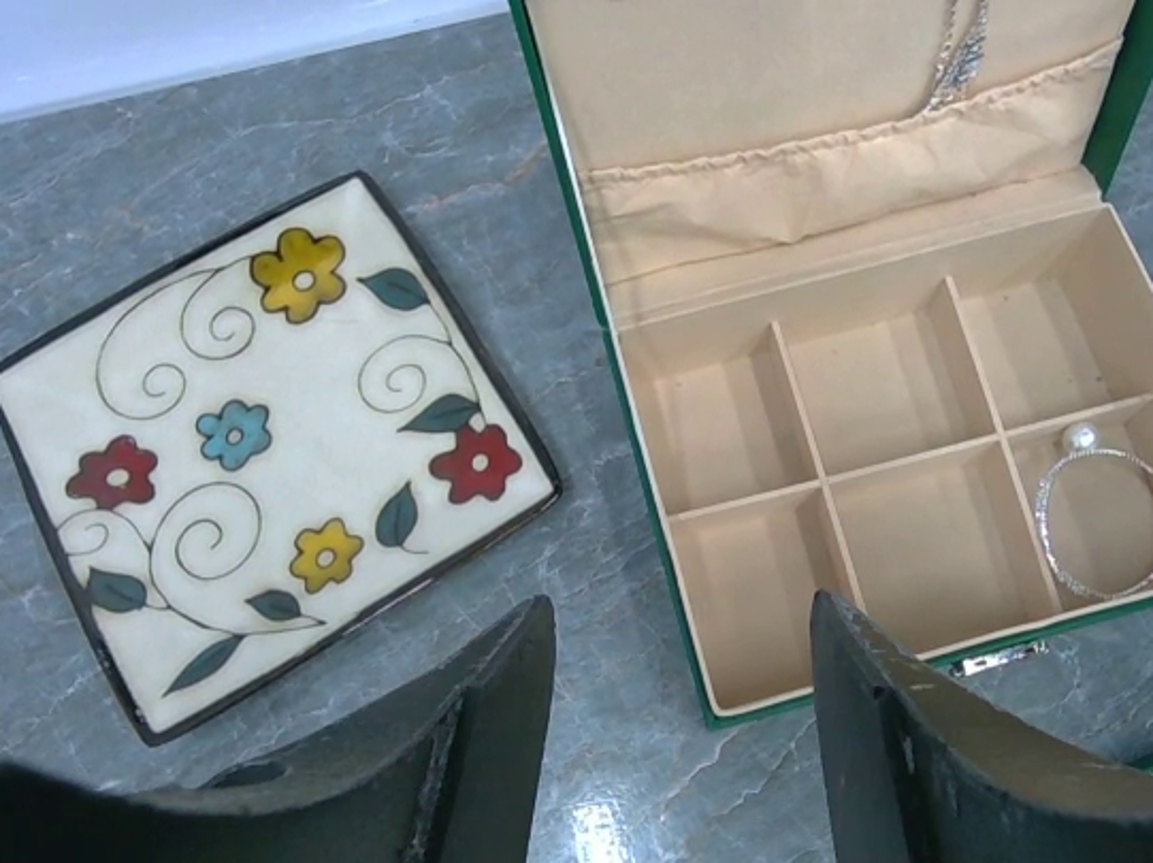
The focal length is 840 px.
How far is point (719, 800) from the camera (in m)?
0.36
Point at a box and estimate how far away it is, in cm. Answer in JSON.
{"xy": [864, 297], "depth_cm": 38.1}
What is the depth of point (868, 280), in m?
0.37
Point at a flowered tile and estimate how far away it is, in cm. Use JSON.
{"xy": [273, 435], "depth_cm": 39.7}
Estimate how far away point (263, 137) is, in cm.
45.7
